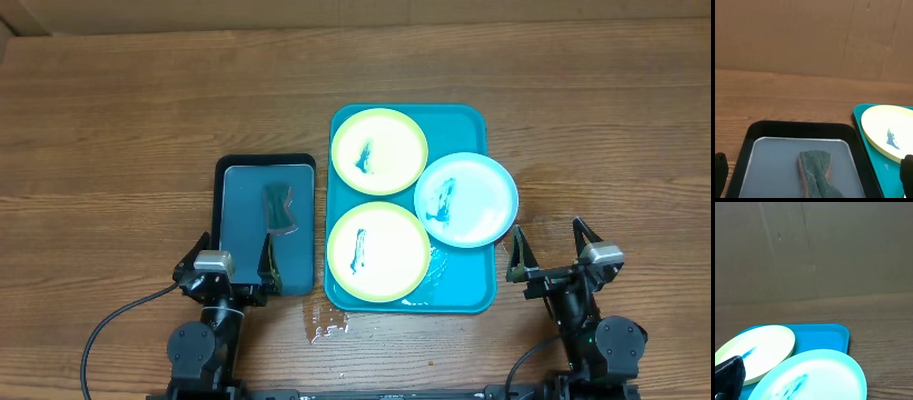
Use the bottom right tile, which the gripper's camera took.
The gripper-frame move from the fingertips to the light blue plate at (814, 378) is 2.6 centimeters left, 18.0 centimeters down and 15.3 centimeters forward.
